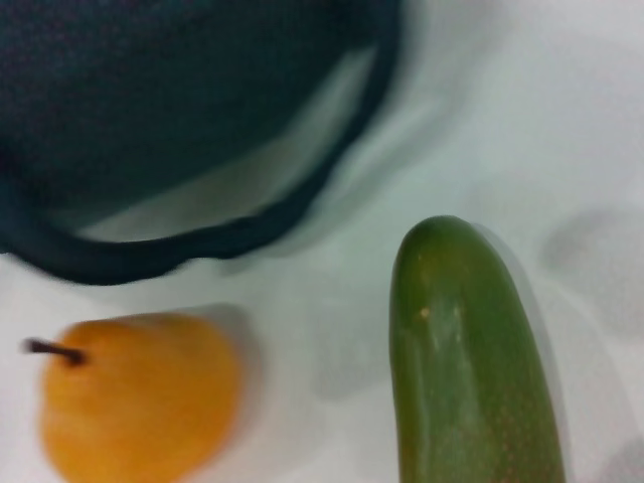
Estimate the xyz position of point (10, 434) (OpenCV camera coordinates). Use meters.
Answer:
(-0.147, 0.088, 0.284)

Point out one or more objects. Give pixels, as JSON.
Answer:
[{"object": "cucumber", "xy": [468, 352]}, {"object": "pear", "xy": [142, 397]}, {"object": "bag handle", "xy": [202, 243]}]

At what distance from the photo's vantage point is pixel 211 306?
0.907 ft

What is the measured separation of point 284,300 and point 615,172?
0.148 meters

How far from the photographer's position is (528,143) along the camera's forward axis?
10.36 inches

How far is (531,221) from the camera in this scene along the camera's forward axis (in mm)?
253

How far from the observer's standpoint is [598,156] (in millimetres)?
255

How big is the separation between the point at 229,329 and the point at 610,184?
0.171m

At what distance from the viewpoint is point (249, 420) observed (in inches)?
10.00

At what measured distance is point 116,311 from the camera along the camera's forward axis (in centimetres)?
29.0

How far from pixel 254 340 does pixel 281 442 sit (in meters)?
0.044

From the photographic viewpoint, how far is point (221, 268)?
0.280 m

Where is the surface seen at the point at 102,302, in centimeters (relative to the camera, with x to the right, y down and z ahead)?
(-10.8, 2.8, 29.3)

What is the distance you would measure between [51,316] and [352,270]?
15.2 cm

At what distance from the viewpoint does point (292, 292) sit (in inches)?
10.55
